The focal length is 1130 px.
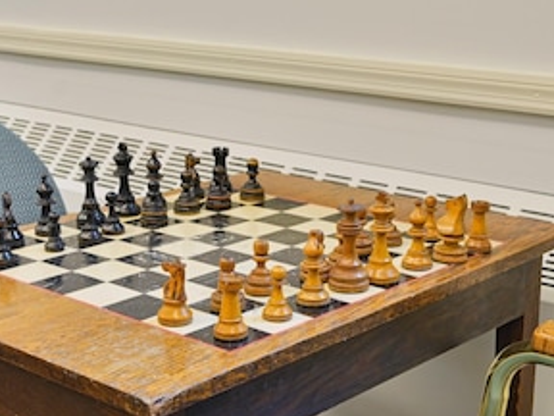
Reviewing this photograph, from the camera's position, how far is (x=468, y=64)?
1.98 m

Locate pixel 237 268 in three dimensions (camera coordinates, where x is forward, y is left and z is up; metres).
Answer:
(1.48, 0.05, -0.08)

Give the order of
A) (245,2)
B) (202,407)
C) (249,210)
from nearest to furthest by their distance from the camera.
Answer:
(202,407)
(249,210)
(245,2)

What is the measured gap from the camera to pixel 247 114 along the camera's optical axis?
2319 millimetres

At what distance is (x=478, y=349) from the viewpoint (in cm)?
196

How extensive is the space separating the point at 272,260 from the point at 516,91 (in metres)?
0.64

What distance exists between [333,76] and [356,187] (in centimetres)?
23

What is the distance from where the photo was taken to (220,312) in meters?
1.25

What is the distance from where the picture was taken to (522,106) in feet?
6.30

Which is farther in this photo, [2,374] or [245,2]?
[245,2]

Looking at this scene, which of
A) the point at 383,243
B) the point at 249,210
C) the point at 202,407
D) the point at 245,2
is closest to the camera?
the point at 202,407

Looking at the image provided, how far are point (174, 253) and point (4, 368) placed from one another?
0.35 meters

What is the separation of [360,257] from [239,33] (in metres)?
0.90

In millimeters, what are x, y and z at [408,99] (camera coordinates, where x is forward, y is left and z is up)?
(2067, -237, 196)

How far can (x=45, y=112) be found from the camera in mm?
2706

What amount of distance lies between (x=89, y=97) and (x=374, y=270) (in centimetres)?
136

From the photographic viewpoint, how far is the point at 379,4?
2077mm

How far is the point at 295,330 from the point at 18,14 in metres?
1.74

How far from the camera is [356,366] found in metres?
1.38

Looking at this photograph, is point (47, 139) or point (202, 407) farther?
point (47, 139)

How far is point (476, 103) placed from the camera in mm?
1970

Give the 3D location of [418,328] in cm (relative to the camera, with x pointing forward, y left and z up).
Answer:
(147, -18, -16)

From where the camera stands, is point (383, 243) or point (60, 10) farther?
point (60, 10)
